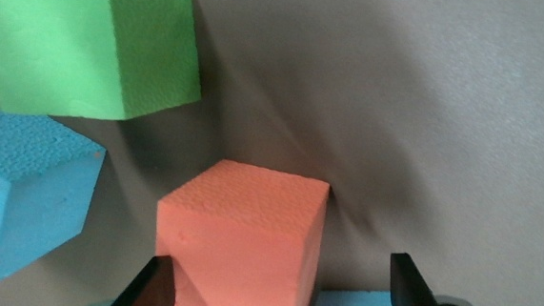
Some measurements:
Along the approach direction, how far must the gripper still advance to reach the light-blue cube at pixel (x=50, y=163)? Reply in plain English. To be level with the light-blue cube at pixel (x=50, y=163), the gripper must still advance 0.017 m.
What three-part shift, in the hand's frame, reaches the orange block at pixel (x=240, y=228)? Reply in plain English. The move that takes the tool tip to the orange block at pixel (x=240, y=228), in its own frame, is 0.014 m to the left, 0.026 m up and 0.028 m back.
in gripper-cam coordinates, is the green block at pixel (x=98, y=27) an up move or a down move? Reply in plain English. To line up on the green block at pixel (x=98, y=27), the camera view shows the gripper should go up.
